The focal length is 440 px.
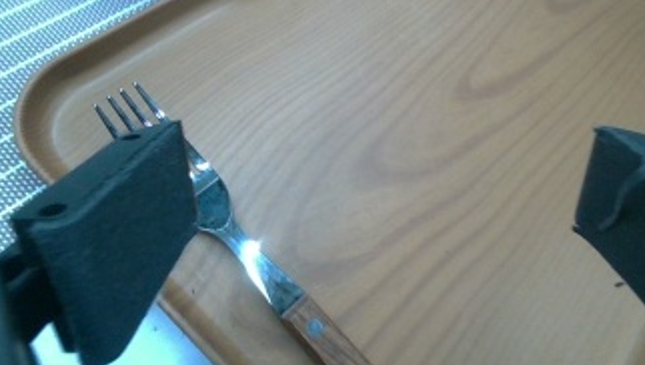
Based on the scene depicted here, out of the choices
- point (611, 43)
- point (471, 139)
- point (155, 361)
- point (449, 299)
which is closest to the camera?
point (155, 361)

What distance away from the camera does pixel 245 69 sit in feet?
0.664

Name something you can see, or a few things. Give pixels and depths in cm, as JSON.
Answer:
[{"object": "wooden-handled steel fork", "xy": [263, 275], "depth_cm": 16.8}]

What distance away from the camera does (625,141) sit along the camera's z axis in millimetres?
76

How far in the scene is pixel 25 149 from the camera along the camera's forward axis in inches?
6.45

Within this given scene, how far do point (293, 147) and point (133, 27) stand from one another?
0.280 ft

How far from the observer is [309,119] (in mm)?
199

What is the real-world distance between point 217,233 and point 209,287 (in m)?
0.021

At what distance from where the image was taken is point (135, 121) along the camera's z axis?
186 millimetres

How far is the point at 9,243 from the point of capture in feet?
0.541

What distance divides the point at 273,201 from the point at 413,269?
6.5 cm

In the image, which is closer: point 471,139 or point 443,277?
point 443,277

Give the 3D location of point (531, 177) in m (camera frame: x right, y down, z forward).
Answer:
(0.104, -0.003, 0.208)

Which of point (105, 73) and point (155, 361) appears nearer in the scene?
point (155, 361)

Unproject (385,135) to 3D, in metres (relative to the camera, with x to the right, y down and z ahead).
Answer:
(0.030, -0.022, 0.202)

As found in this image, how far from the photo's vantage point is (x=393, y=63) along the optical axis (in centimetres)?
21.8

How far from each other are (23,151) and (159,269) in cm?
11.4

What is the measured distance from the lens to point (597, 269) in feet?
0.644
